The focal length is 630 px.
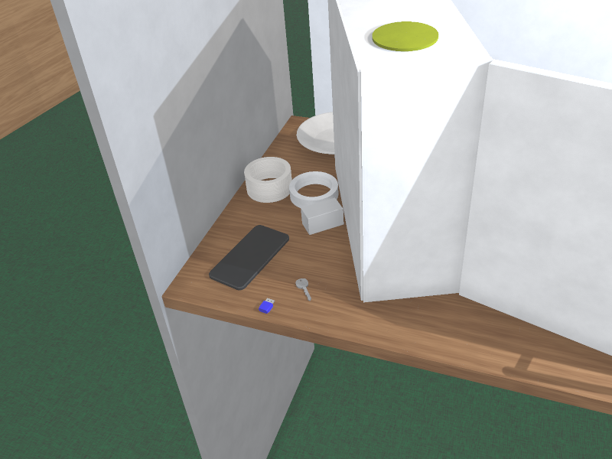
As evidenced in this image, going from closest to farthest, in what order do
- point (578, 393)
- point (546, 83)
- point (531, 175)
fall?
1. point (546, 83)
2. point (531, 175)
3. point (578, 393)

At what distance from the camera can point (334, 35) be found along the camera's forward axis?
3.465 ft

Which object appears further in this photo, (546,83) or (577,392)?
(577,392)

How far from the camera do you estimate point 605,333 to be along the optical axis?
2.999ft

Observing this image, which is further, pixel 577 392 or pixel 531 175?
pixel 577 392

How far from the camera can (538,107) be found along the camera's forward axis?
0.774m

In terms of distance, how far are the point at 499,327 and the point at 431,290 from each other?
12.3cm

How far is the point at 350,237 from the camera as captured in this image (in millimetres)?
1136

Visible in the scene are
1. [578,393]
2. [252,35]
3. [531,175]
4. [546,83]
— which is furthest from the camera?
[252,35]

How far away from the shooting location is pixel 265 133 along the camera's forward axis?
140.8cm

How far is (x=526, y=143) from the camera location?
81.2 cm

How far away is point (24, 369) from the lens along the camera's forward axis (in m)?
2.151

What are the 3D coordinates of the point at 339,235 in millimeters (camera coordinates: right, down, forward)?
(63, 11, 1186)

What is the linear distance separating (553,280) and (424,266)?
0.196 m

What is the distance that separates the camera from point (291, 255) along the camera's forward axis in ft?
3.781

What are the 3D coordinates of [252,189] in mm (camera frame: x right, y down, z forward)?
(-108, -81, 1270)

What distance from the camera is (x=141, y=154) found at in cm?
96.2

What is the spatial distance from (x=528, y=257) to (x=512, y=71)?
0.942 feet

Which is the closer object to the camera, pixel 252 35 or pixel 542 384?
pixel 542 384

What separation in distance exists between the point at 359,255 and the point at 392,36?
0.344 metres

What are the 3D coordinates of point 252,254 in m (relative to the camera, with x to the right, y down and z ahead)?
(-0.099, 0.046, 1.149)

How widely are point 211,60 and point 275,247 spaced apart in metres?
0.355

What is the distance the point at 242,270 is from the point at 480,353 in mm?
428
